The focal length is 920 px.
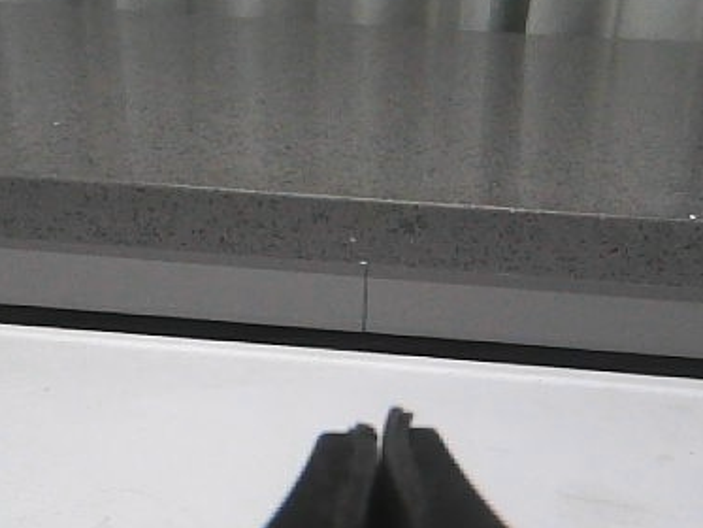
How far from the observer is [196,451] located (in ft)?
1.483

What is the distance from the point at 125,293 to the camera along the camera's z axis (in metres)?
0.560

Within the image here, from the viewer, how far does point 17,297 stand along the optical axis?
1.869 ft

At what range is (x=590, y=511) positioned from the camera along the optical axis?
415 millimetres

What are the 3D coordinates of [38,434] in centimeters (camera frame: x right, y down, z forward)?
(-15.5, 8.4, 46.2)

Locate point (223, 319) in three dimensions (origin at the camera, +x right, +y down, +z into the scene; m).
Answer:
(-0.078, 0.034, 0.564)

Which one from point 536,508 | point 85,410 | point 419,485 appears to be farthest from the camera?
point 85,410

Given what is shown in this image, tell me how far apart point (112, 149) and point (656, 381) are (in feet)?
1.178

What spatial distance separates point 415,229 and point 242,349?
12.7 centimetres

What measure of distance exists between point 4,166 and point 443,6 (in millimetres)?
703

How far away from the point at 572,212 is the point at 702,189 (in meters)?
0.096

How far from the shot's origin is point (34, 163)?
0.554 metres

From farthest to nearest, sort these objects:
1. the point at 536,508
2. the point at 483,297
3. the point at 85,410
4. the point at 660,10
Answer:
the point at 660,10 → the point at 483,297 → the point at 85,410 → the point at 536,508

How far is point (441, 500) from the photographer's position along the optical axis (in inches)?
3.89

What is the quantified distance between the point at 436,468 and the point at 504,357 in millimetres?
449

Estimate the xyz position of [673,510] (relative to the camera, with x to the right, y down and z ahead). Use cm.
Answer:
(14.7, 11.2, 41.8)

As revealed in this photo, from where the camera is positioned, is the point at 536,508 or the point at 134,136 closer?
the point at 536,508

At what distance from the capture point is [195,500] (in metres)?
0.417

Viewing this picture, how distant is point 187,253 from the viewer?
1.766 feet

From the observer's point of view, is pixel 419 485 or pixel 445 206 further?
pixel 445 206

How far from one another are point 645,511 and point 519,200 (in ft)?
0.596

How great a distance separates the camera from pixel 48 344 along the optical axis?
1.802 feet

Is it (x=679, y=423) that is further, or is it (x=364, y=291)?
(x=364, y=291)
